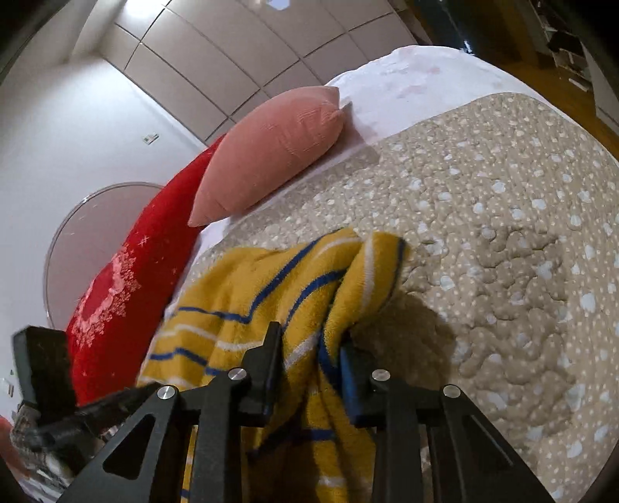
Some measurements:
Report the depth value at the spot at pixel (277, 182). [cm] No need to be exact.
44 cm
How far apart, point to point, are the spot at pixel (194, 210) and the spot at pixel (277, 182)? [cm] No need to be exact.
21 cm
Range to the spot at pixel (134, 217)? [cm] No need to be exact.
132 cm
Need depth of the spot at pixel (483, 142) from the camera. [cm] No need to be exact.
19 cm
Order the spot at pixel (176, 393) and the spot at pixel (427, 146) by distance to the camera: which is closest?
the spot at pixel (176, 393)
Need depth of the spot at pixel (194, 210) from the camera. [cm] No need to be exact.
49 cm
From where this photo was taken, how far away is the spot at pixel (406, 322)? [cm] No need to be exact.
17 cm
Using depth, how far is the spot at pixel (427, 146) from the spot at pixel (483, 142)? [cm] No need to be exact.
8 cm
